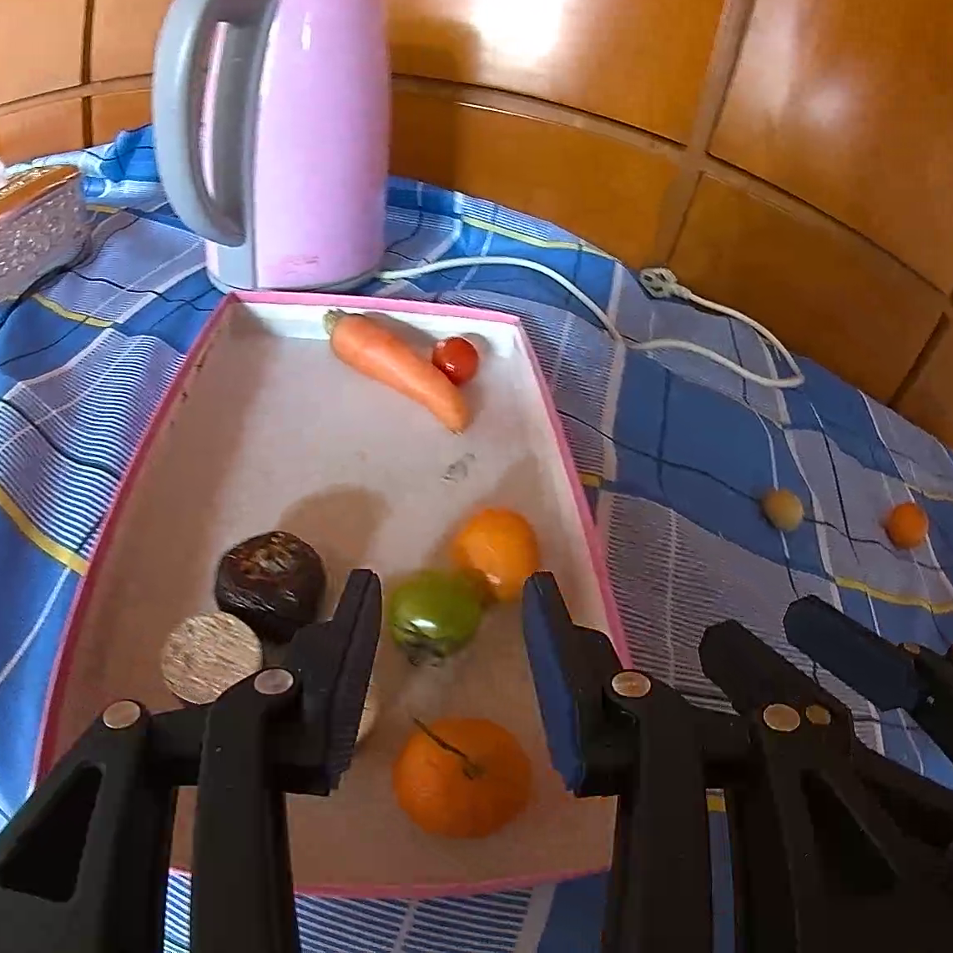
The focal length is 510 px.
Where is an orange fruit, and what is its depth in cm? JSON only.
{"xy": [460, 773], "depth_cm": 12.0}
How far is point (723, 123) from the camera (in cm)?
36.5
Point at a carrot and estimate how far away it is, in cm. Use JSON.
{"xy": [362, 345], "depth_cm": 28.0}
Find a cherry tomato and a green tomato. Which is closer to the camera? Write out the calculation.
Cherry tomato: pixel (455, 355), depth: about 29.0 cm
Green tomato: pixel (432, 607), depth: about 16.4 cm
Comparison: 16.4 < 29.0
Answer: green tomato
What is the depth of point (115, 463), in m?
0.210
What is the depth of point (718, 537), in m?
0.259
